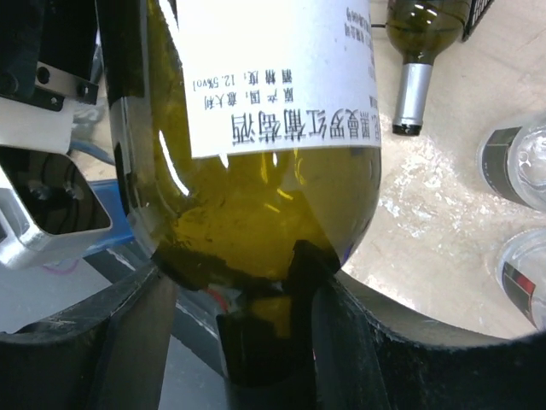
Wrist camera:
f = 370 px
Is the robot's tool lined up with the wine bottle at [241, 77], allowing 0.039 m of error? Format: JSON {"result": false}
